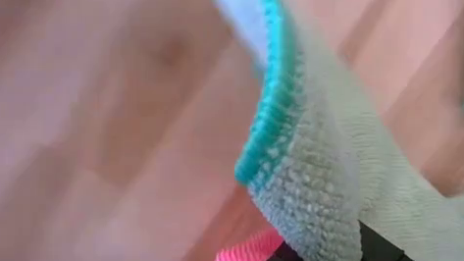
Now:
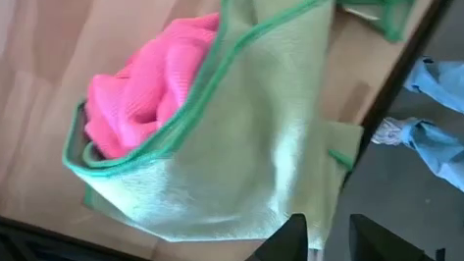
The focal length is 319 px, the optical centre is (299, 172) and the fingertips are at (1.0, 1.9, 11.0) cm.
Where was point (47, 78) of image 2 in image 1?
[115, 181]
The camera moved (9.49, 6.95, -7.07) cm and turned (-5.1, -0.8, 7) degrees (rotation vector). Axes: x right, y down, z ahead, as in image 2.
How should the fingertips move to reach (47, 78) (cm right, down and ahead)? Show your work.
In image 1: (115, 181)
Lens distortion: small
With the camera's turn undone = (115, 181) rotated by (5.1, 0.8, -7) degrees = (122, 175)
Parallax in y = 175 − 78 = 97 px
Pixels from centre = 175 − 172 = 3 px
Depth = (focal length × move down − pixels from centre × move ahead) / parallax = (319 × 6.95 − 3 × (-7.07)) / 97 = (2217.05 − (-21.21)) / 97 = 2238.26 / 97 = 23.1 cm
Right of the camera ≈ -18.5 cm
Down from the camera ≈ -6.8 cm
Offset = (right, down, depth) − fingertips = (-18.5, -6.8, 23.1) − (1.0, 1.9, 11.0) = (-19.5, -8.7, 12.1) cm
Between the fingers? no
